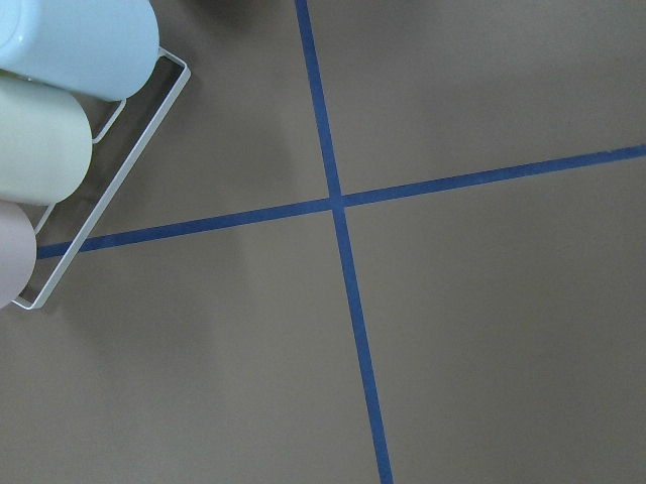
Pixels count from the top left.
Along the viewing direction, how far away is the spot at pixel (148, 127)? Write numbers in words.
thirty-seven centimetres
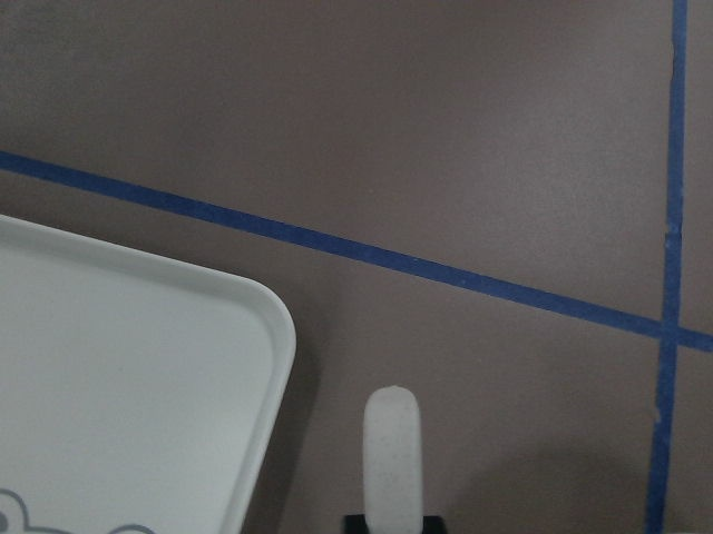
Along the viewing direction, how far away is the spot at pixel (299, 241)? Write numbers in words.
twenty-seven centimetres
